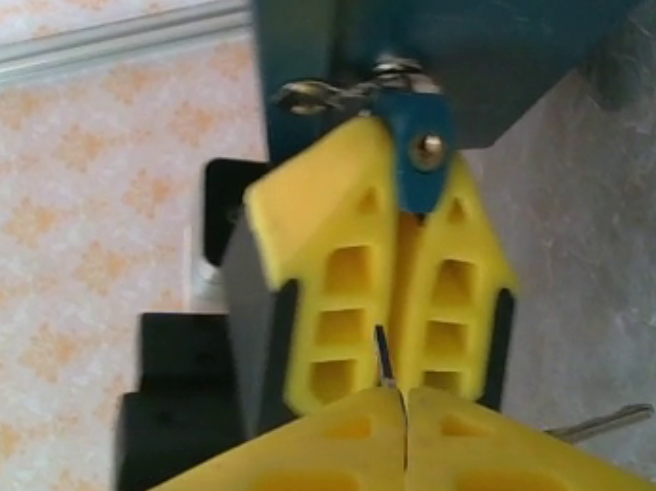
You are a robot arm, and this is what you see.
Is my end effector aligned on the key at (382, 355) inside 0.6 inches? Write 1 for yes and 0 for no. 0
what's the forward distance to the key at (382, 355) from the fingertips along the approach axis around 5.1 centimetres
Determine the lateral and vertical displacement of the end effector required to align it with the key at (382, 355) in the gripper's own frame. 0.7 centimetres to the left, 3.4 centimetres down
